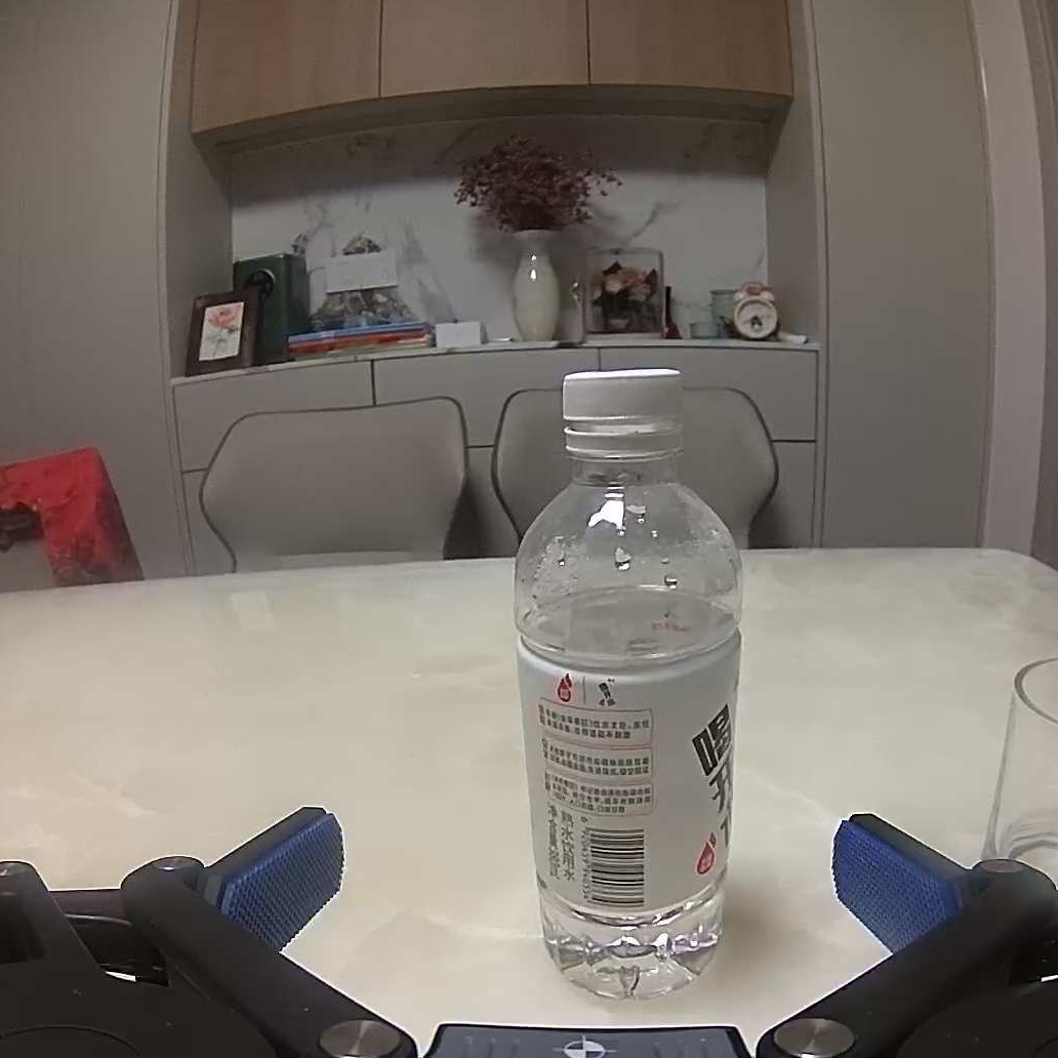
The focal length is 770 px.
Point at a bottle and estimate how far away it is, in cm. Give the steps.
Position in the image: (629, 682)
Edges: (519, 685), (738, 685)
Apparent size = 738 - 519 = 219 px
Actual size ≈ 5.4 cm
Distance from the camera = focal length * actual size / apparent size = 770 * 5.4 / 219 = 19.0 cm
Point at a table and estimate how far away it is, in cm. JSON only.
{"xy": [176, 702], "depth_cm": 42.6}
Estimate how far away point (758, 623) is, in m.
0.531
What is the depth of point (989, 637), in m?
0.495
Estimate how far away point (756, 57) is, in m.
1.187
